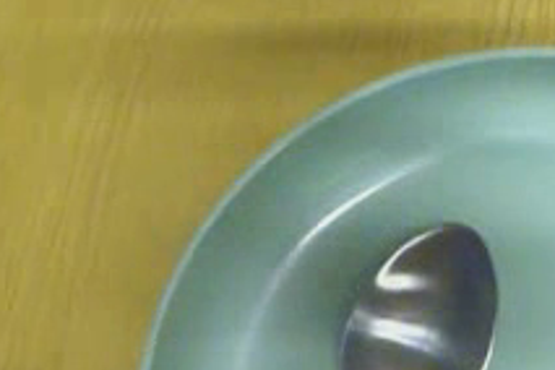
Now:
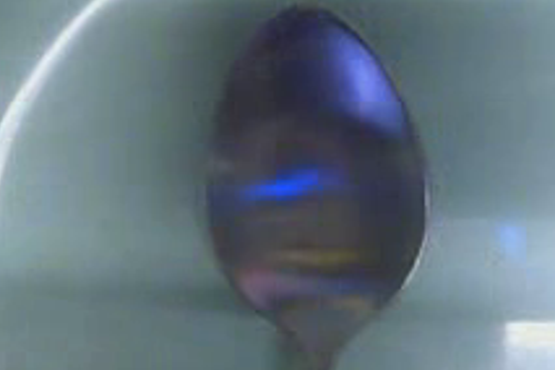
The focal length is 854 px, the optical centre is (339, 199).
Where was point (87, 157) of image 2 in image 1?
[294, 307]
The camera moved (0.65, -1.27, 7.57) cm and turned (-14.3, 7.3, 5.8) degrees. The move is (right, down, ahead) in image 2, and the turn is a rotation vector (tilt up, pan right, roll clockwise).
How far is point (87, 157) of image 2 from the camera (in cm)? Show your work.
Match in image 1: (294, 307)
Lens distortion: too large to triangulate
Depth by eye: about 16.3 cm
